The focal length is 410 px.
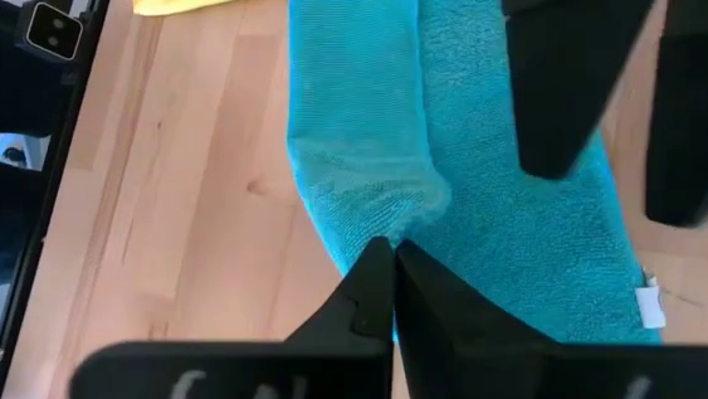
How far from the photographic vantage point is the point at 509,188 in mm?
236

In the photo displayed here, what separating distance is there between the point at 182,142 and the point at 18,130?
229mm

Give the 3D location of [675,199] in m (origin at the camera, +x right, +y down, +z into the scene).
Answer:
(0.079, 0.000, 0.101)

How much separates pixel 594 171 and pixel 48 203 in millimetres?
460

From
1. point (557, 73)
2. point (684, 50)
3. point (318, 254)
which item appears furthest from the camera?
point (318, 254)

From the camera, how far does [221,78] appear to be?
332mm

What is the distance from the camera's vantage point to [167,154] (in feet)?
1.120

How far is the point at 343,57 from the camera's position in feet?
0.889

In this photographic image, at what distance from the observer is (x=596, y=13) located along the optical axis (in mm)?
74

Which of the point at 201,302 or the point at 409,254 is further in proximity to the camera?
the point at 201,302

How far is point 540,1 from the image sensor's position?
3.36 inches

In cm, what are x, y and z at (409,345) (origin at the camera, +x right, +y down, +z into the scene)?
(1.2, 3.2, 9.1)

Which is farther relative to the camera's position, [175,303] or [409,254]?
[175,303]

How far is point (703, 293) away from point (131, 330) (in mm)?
376

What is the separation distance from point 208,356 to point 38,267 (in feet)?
1.496

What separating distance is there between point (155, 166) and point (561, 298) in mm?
316

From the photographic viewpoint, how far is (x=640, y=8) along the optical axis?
72 millimetres

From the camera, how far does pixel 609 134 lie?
0.739 feet

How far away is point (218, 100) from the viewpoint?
0.330 m

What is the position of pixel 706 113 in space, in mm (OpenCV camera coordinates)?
(83, -20, 98)

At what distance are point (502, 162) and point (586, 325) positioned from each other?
9.6 centimetres

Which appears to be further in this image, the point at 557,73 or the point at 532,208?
the point at 532,208

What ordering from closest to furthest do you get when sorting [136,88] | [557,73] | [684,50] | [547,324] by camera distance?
1. [557,73]
2. [684,50]
3. [547,324]
4. [136,88]
